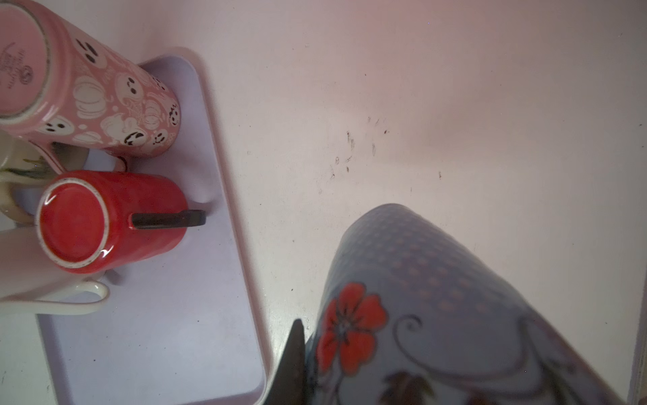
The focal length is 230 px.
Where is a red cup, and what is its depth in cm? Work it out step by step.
Location: (111, 218)
Edge pixels: (109, 172), (130, 262)
Span in pixels = √((130 - 109)² + (262 - 172)²) = 92 px
Physical span ≈ 7.8 cm
Depth = focal length · physical span / span in pixels = 230 · 7.8 / 92 = 19.5 cm
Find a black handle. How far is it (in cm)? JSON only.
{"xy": [187, 218], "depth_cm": 21.7}
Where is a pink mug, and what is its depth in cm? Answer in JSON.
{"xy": [77, 96], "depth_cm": 16.0}
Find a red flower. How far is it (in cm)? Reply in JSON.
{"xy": [356, 348], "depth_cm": 5.7}
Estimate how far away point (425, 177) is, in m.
0.240
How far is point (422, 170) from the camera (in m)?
0.240
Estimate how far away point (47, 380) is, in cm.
29.3
